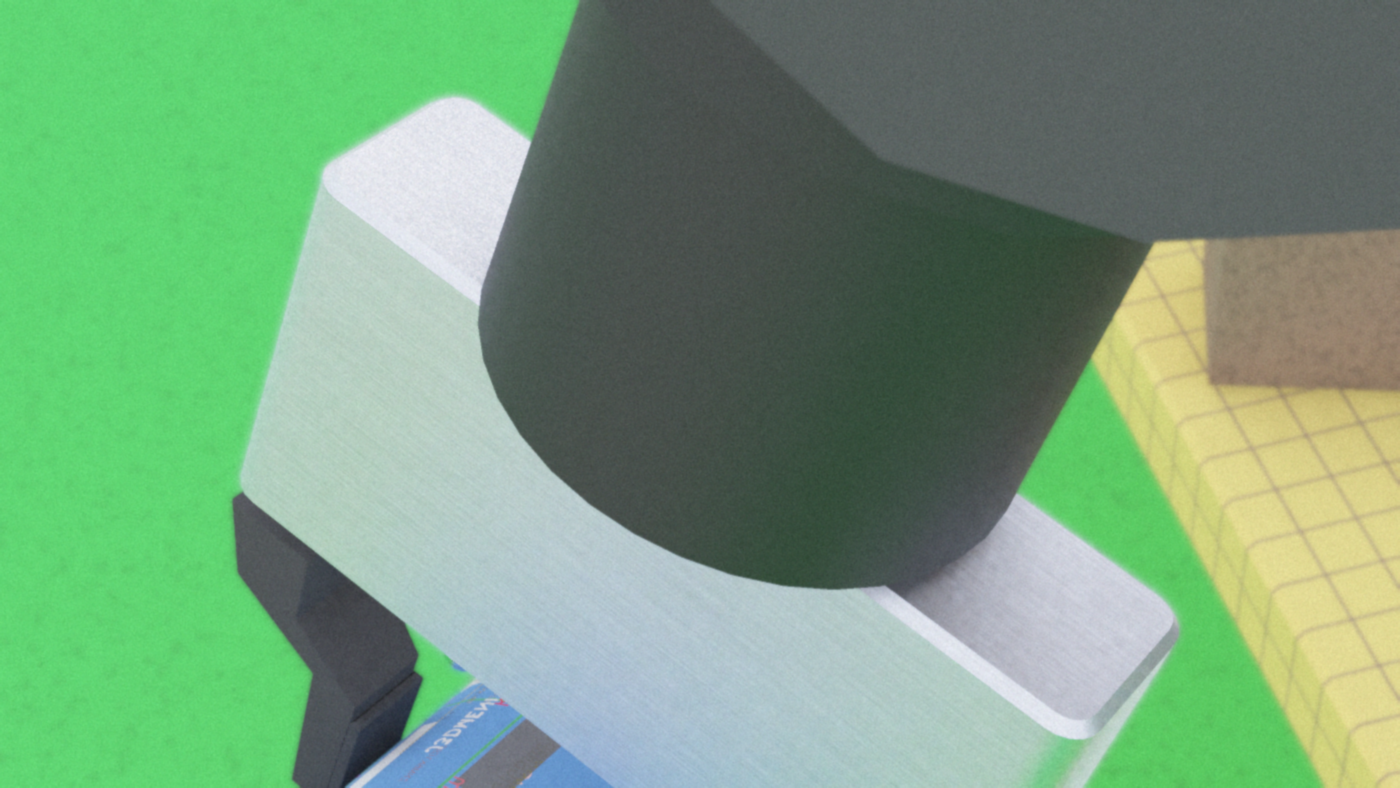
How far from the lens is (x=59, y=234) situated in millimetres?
1913

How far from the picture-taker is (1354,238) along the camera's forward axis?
63.6cm

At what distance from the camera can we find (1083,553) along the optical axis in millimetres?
320

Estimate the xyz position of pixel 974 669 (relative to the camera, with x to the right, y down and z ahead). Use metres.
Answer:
(0.030, 0.030, 0.304)

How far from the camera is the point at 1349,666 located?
2.004 feet

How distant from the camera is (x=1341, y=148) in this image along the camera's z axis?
0.22 meters

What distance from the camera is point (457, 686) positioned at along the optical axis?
161.4cm

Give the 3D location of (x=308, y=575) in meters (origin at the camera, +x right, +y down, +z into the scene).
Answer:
(-0.052, 0.024, 0.371)

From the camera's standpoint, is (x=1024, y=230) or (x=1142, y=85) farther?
(x=1024, y=230)

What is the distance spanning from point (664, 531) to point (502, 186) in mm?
60

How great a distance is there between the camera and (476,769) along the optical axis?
0.38 meters

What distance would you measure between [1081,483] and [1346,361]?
3.437 ft

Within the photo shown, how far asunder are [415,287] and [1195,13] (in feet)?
0.44

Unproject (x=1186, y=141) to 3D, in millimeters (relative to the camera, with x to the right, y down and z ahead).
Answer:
(39, -20, 223)

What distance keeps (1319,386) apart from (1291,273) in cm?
3.8

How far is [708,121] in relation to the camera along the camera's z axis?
0.869ft

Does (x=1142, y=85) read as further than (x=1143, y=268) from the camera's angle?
No

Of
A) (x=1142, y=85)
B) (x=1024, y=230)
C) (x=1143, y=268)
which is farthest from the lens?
(x=1143, y=268)

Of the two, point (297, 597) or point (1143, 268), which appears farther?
point (1143, 268)

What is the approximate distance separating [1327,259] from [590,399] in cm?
38.4

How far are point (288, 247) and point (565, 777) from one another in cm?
154.6

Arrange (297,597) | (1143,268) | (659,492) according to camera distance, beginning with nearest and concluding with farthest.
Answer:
(659,492), (297,597), (1143,268)

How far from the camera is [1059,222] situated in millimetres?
253
